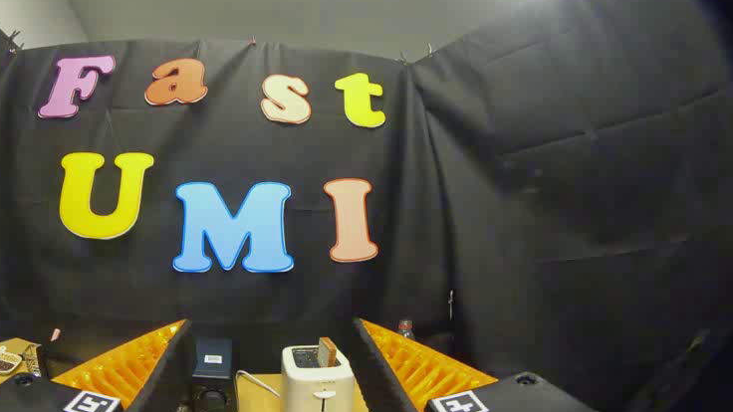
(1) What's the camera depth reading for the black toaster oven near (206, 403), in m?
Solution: 0.353
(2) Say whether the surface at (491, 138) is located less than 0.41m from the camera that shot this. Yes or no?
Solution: no
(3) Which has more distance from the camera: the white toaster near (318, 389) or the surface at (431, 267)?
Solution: surface at (431, 267)
